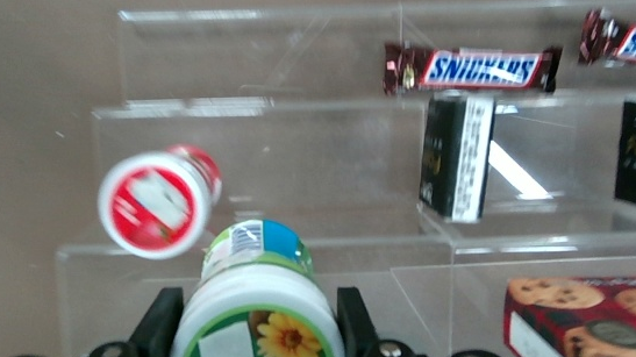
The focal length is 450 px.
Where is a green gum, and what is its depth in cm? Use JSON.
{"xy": [255, 349], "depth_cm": 13.0}
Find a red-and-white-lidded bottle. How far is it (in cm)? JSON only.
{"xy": [158, 202], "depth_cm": 23.3}
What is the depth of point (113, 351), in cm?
10.5
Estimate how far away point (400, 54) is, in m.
0.36
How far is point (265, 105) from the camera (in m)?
0.40
